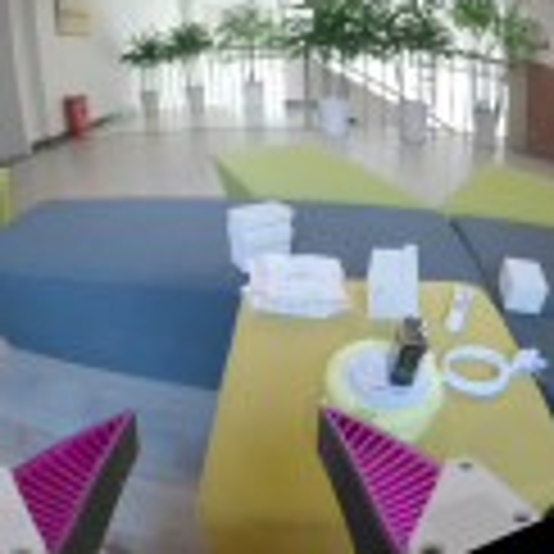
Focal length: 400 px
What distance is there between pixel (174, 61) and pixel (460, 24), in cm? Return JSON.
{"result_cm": 424.6}
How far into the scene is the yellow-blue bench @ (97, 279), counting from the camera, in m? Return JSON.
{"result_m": 0.766}
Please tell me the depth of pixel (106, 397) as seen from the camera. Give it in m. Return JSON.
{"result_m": 0.921}
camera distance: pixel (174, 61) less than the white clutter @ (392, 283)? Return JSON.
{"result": false}
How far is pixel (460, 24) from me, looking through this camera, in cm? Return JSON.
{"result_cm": 333.7}
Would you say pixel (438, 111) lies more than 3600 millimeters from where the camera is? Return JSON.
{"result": true}
